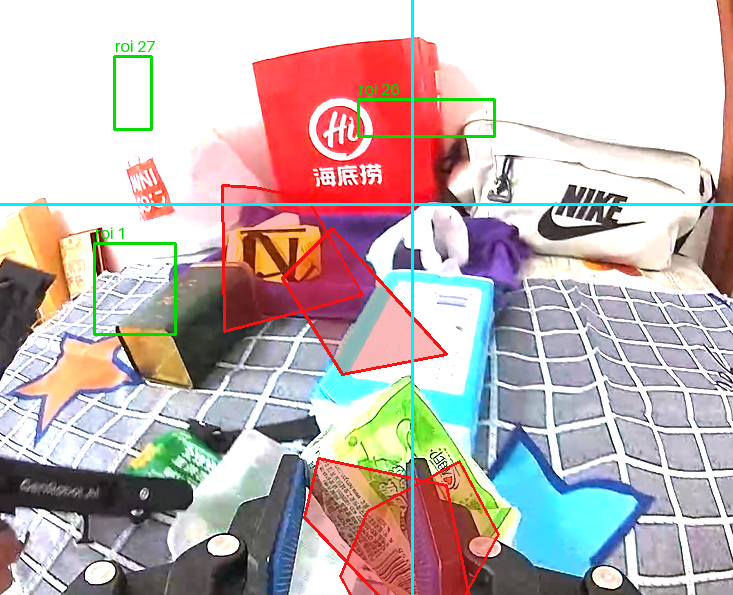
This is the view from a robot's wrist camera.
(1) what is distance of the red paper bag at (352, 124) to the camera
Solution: Approx. 50.9 cm.
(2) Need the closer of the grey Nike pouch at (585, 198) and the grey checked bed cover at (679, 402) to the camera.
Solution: The grey checked bed cover.
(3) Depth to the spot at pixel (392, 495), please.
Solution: Approx. 11.2 cm.
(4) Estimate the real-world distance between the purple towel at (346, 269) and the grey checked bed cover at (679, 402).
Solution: Approx. 37.4 cm.
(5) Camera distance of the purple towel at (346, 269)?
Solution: Approx. 48.2 cm.
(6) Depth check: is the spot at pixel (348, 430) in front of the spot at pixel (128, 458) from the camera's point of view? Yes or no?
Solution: Yes.
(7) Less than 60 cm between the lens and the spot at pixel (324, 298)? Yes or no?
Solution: Yes.
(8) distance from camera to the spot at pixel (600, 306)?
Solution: Approx. 38.6 cm.
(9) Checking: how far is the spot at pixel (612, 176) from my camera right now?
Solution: Approx. 43.6 cm.
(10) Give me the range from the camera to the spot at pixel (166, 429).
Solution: Approx. 28.0 cm.
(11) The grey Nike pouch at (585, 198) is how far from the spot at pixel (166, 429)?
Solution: Approx. 51.1 cm.
